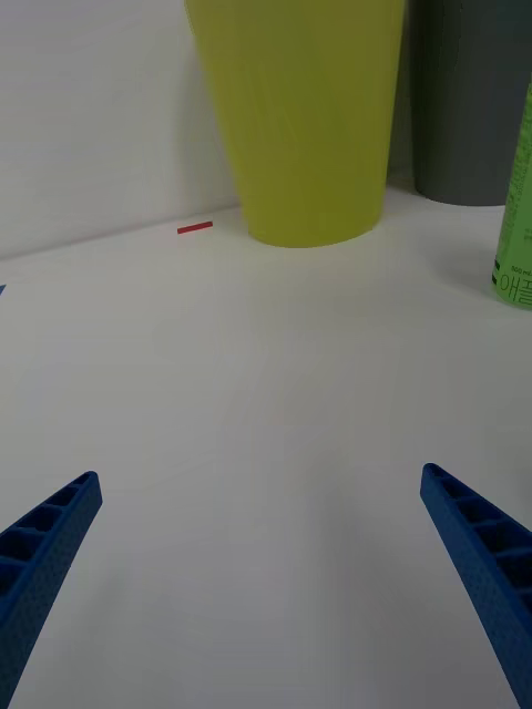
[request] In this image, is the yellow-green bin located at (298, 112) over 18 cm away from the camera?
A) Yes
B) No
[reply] A
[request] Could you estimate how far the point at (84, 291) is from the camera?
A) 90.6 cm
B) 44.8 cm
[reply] B
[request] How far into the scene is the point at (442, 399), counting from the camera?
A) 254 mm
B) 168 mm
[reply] A
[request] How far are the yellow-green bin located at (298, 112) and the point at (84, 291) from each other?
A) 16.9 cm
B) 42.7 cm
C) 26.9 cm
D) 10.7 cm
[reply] C
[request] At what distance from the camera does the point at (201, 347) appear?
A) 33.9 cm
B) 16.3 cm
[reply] A
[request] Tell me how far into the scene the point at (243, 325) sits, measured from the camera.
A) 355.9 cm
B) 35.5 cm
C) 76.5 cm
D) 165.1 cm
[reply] B
